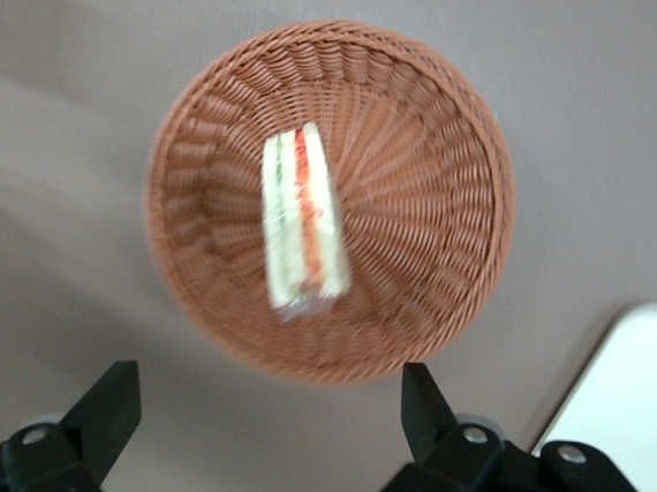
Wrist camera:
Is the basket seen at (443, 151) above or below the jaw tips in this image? above
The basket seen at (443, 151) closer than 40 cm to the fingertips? yes
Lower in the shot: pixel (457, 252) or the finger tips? the finger tips
